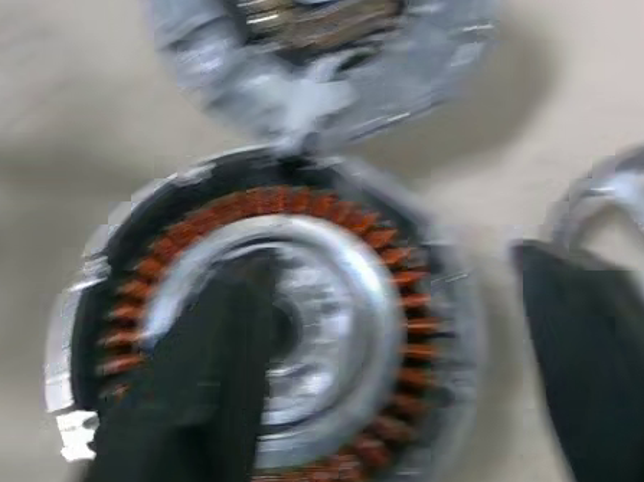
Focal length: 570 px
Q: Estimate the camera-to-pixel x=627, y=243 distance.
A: ~0.160 metres
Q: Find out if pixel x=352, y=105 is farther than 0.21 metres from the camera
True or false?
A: False
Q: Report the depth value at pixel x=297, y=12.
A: ~0.146 metres
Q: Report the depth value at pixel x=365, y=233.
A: ~0.141 metres
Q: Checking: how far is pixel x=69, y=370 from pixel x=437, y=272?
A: ~0.089 metres
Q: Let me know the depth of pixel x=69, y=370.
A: ~0.133 metres
